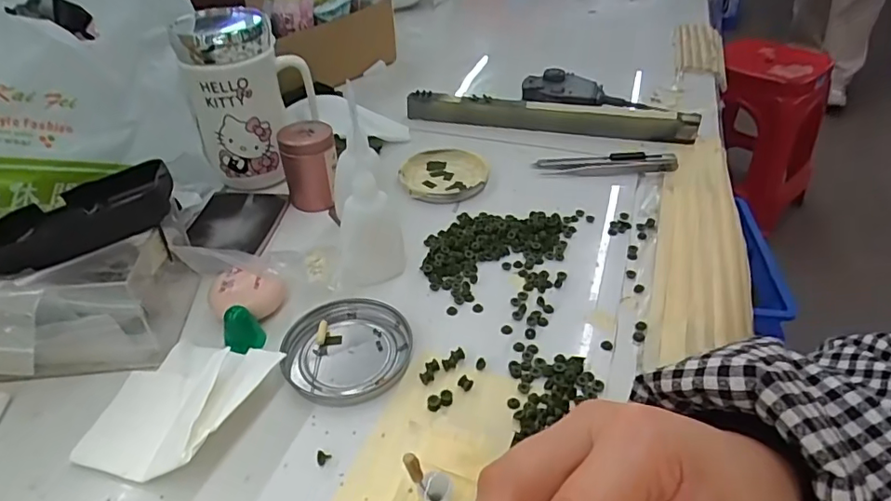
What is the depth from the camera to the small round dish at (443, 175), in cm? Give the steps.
Edges: (398, 173), (489, 173)
Actual size parallel to the image plane ≈ 8.5 cm
Apparent size = 489 − 398 = 91 px
Focal length ≈ 550 px
Depth = focal length × actual size ÷ apparent size = 550 × 8.5 ÷ 91 = 51.4 cm
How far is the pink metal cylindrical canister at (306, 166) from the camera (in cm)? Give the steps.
Edges: (302, 120), (321, 211)
Actual size parallel to the image plane ≈ 7.8 cm
Apparent size = √((321 − 302)² + (211 − 120)²) = 93 px
Depth = focal length × actual size ÷ apparent size = 550 × 7.8 ÷ 93 = 46.1 cm
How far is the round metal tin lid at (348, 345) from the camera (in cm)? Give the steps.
Edges: (279, 350), (412, 350)
Actual size parallel to the image plane ≈ 8.3 cm
Apparent size = 412 − 279 = 133 px
Depth = focal length × actual size ÷ apparent size = 550 × 8.3 ÷ 133 = 34.3 cm
